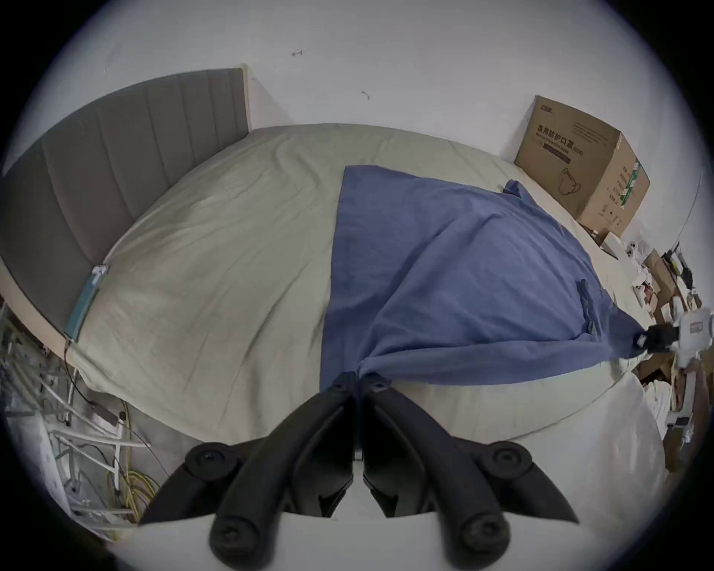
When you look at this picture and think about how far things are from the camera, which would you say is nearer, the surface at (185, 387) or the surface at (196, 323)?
The surface at (185, 387).
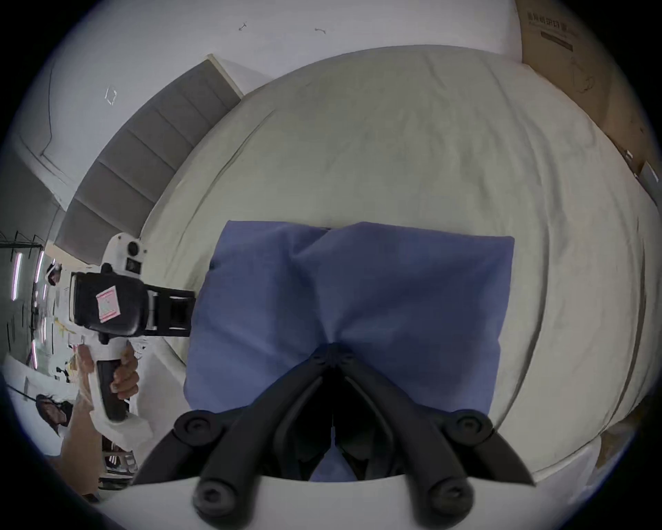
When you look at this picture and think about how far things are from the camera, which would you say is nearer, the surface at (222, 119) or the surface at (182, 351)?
The surface at (182, 351).
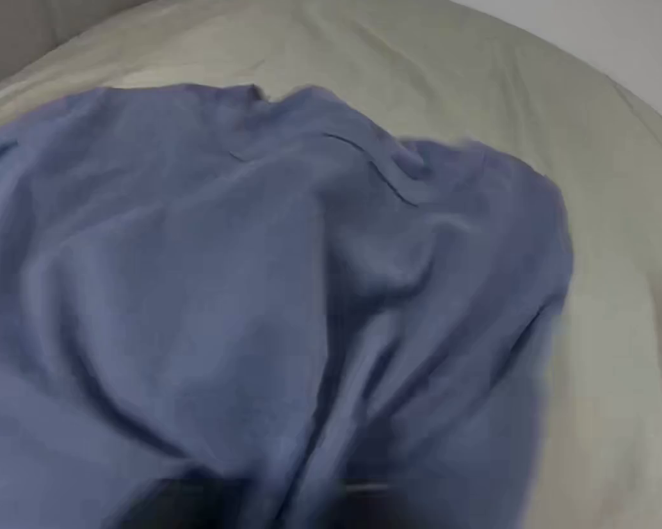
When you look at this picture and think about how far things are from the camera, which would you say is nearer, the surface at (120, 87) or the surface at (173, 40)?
The surface at (120, 87).
